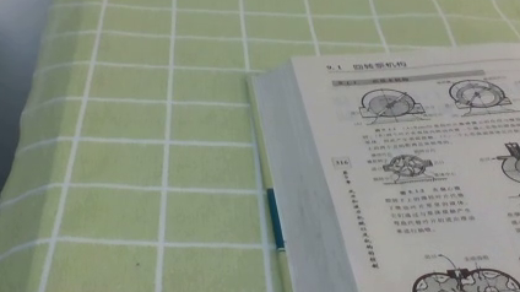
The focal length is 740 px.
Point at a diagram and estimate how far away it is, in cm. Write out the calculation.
Position in the image: (383, 104)
Opposite edges: (360, 107), (418, 103)
Size in the image = sqrt((418 - 360)**2 + (107 - 103)**2) = 58 px
Real size ~ 3.2 cm
Depth = focal length * real size / size in the image = 740 * 3.2 / 58 = 40.8 cm
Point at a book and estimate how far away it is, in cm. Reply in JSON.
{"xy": [453, 188], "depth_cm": 36.0}
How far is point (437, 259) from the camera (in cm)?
32.2
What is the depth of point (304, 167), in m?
0.384
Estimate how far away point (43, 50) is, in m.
0.494
